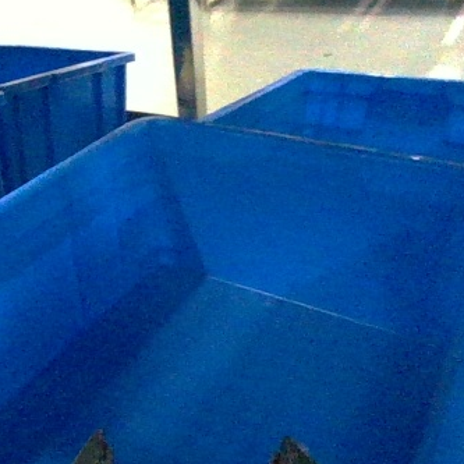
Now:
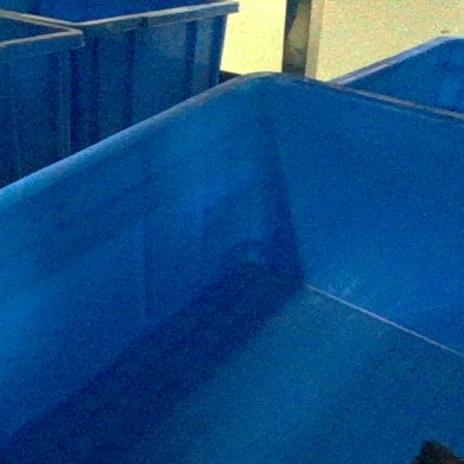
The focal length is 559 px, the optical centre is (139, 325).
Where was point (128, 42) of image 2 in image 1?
[43, 96]
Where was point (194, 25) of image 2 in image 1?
[98, 76]
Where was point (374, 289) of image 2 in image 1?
[257, 271]
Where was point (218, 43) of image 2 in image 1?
[121, 88]
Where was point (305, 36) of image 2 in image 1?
[192, 76]
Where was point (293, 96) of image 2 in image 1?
[174, 133]
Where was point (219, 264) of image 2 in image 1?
[137, 267]
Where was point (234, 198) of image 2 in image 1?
[141, 214]
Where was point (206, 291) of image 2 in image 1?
[130, 290]
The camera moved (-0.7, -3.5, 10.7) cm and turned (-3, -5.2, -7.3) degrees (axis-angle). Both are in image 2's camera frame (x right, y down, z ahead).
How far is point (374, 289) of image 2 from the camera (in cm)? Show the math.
Match in image 1: (257, 271)
Lens distortion: small
Without the rotation = (257, 271) rotated by (3, 5.2, 7.3) degrees = (320, 259)
Shift in x = 320 - 374 = -54 px
Pixels from centre = 320 - 139 = 181 px
Depth = (focal length * move right - pixels from centre * move ahead) / shift = (559 * (-0.7) - 181 * 10.7) / (-54) = (-391.3 - 1936.7) / (-54) = -2328 / (-54) = 43.1 cm
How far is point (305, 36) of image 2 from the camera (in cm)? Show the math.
Match in image 1: (192, 76)
Lens distortion: small
Without the rotation = (192, 76) rotated by (3, 5.2, 7.3) degrees = (280, 48)
Shift in x = 280 - 305 = -25 px
Pixels from centre = 280 - 139 = 141 px
Depth = (focal length * move right - pixels from centre * move ahead) / shift = (559 * (-0.7) - 141 * 10.7) / (-25) = (-391.3 - 1508.7) / (-25) = -1900 / (-25) = 76.0 cm
